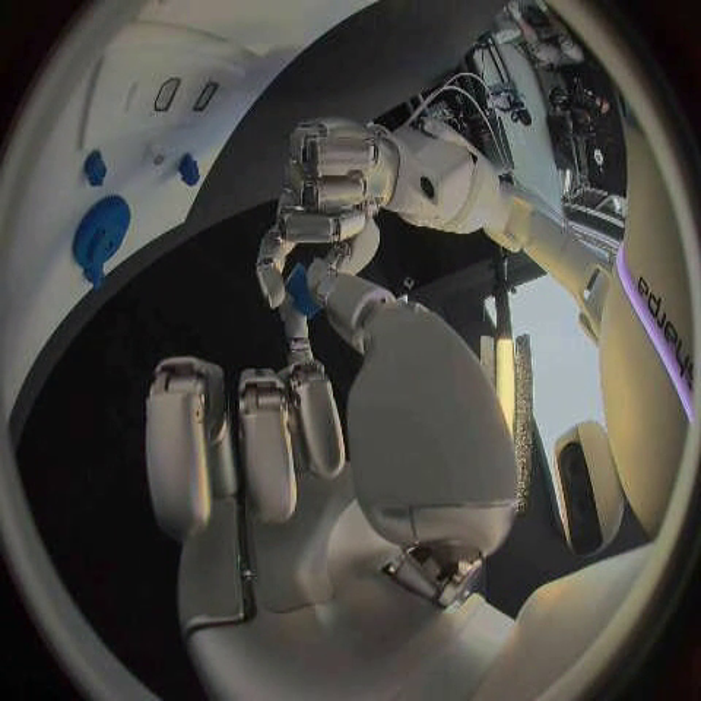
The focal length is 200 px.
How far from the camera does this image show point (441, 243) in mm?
2301

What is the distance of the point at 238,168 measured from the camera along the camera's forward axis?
23.0 cm

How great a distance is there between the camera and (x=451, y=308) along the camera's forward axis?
2242 millimetres

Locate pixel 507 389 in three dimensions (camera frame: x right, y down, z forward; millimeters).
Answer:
(429, 81, 414)

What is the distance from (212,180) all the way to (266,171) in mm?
155

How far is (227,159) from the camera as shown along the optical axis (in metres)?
0.186

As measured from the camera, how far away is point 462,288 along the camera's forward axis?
2.260 meters

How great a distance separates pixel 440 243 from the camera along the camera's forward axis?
2313mm

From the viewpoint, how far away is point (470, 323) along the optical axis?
2.072 meters

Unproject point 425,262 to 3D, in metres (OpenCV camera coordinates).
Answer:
(1.097, -0.977, 2.465)

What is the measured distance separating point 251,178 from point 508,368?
2.289 ft

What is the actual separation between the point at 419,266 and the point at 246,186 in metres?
2.614

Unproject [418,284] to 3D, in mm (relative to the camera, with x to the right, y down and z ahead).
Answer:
(1021, -754, 2594)

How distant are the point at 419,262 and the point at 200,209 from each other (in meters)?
2.703

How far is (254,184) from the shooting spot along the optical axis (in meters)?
0.334

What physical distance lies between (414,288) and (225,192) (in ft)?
8.796

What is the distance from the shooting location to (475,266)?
7.293 feet
